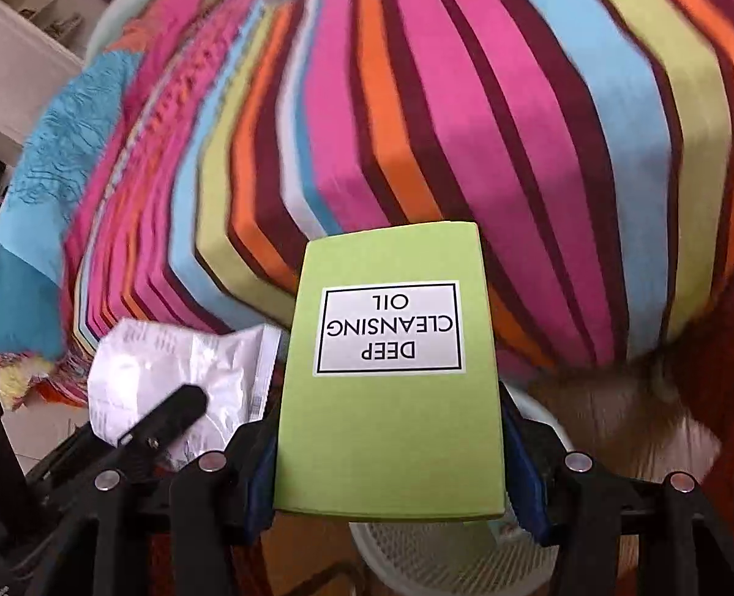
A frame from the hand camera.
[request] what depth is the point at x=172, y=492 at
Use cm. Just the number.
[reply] 6.4
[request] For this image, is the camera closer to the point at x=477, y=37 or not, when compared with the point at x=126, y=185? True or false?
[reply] True
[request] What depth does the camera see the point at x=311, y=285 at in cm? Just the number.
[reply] 11.0
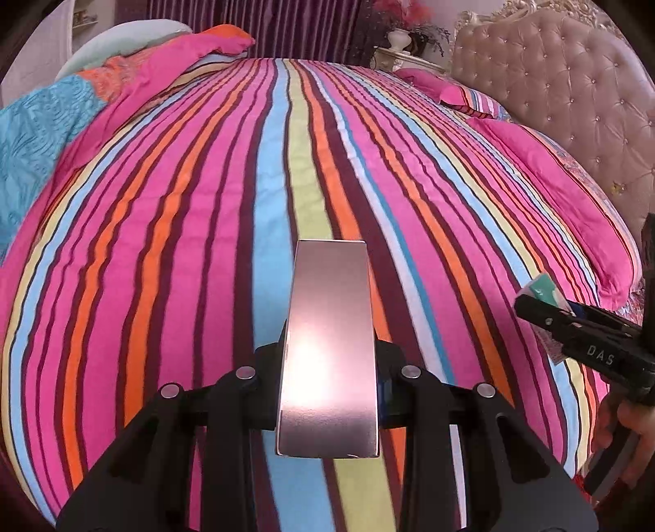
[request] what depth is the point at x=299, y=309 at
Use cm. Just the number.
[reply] 9.0
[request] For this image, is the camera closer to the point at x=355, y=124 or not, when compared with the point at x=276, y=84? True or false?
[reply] True
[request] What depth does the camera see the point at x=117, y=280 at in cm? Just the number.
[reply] 15.5
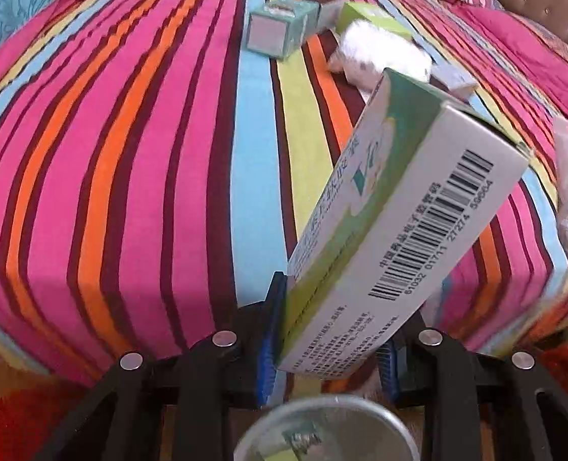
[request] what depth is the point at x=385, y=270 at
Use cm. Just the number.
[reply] 6.3
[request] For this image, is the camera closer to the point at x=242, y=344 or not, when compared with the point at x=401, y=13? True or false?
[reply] True
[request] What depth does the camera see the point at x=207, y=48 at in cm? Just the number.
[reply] 27.7
